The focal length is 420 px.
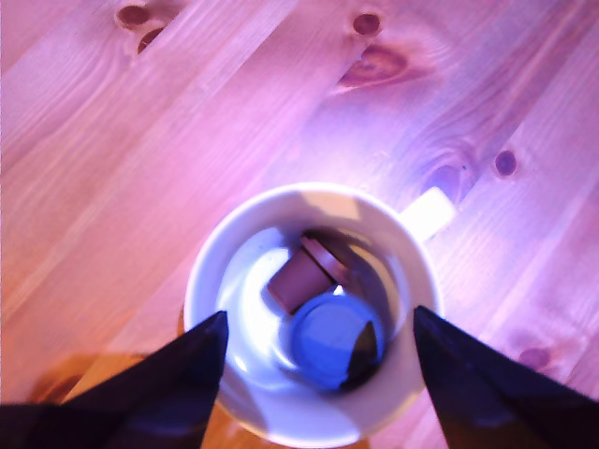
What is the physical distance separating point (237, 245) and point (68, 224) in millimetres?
109

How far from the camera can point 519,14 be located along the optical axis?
9.59 inches

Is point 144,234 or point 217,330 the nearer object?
point 217,330

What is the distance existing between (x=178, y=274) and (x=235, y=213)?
8.9cm

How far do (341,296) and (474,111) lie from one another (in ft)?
0.433

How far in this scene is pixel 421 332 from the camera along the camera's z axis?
118 millimetres

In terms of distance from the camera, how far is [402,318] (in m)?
0.158

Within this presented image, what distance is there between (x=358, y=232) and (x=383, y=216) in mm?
27

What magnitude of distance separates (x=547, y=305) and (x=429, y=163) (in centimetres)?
9.4

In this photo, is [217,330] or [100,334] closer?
[217,330]

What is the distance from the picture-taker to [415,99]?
9.14 inches

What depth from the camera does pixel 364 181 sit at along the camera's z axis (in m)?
0.223

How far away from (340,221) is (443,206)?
1.51 inches

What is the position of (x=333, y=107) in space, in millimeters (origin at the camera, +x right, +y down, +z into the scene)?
(17, -66, 229)

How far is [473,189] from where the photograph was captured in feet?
0.739

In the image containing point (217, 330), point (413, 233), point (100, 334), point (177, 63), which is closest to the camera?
point (217, 330)

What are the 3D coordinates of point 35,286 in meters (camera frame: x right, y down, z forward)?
(-0.130, 0.028, 0.207)

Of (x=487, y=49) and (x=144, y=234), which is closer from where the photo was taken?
(x=144, y=234)

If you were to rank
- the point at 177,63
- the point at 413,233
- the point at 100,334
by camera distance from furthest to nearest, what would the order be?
the point at 177,63 → the point at 100,334 → the point at 413,233

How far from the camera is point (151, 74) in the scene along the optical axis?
0.747 feet

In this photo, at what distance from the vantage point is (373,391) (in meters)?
0.150

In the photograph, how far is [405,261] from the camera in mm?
147

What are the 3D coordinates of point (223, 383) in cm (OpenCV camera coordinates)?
(-2.5, 5.0, 13.5)
